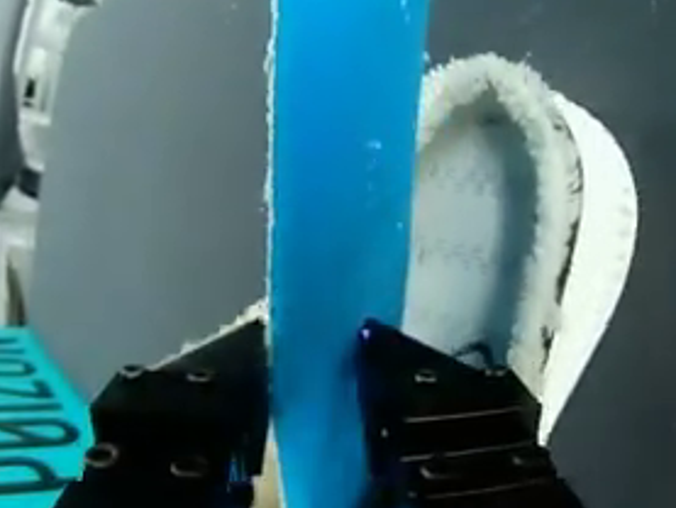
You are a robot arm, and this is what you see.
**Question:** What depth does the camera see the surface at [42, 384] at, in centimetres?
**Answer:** approximately 43.3 centimetres

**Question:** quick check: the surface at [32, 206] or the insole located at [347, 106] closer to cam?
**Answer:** the insole located at [347, 106]

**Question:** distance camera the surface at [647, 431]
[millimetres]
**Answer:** approximately 137 millimetres

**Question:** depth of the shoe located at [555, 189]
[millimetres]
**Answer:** approximately 112 millimetres

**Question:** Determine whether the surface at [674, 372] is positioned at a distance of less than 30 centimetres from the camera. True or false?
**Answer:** true

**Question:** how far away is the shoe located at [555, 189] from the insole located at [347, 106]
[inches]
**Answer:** approximately 2.1 inches

